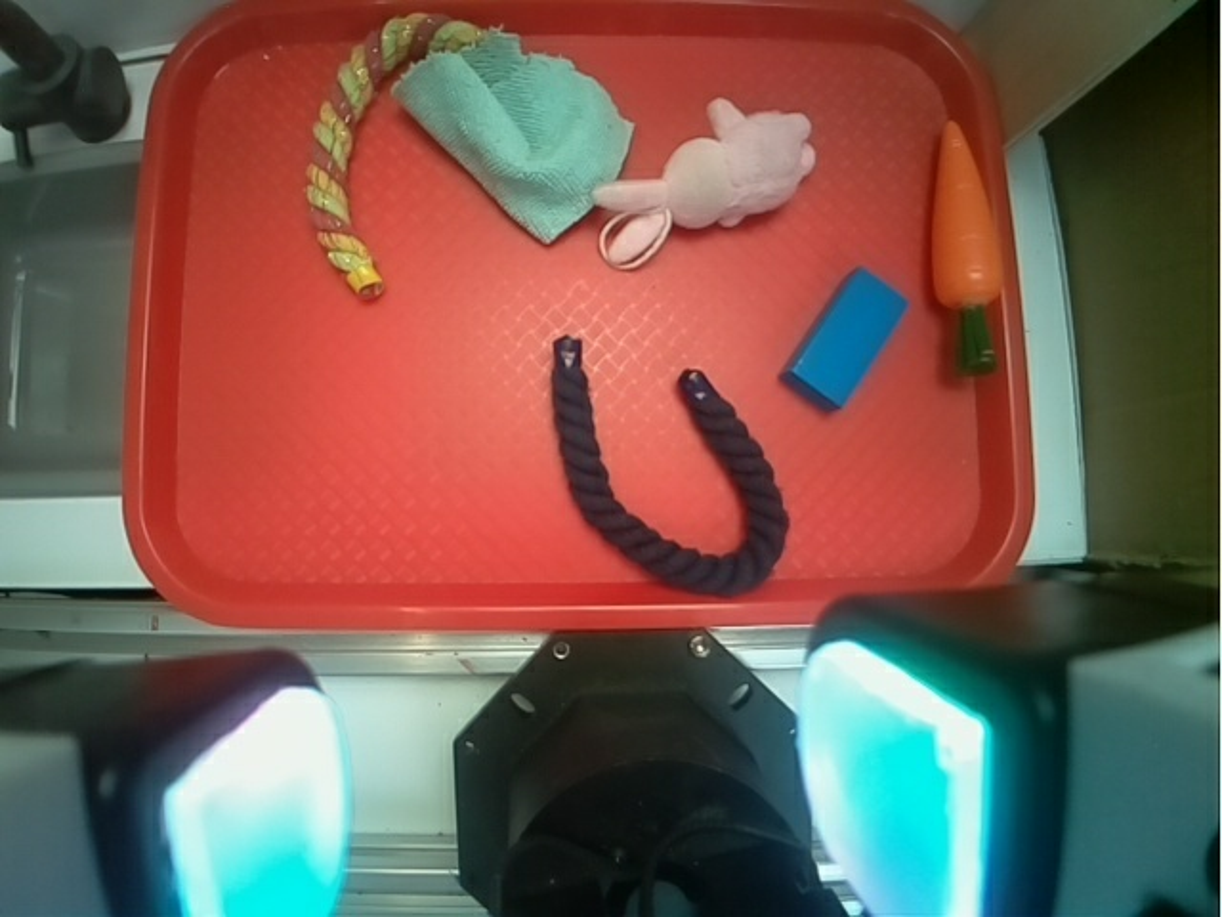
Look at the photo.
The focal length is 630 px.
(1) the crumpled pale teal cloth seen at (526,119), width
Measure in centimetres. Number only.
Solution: 8.3
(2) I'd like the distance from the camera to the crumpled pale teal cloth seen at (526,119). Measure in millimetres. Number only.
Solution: 269
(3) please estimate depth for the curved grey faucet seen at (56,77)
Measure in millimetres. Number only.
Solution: 262
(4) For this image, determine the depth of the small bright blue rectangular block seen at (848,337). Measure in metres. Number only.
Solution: 0.277
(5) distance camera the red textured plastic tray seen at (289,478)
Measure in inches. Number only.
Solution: 11.2
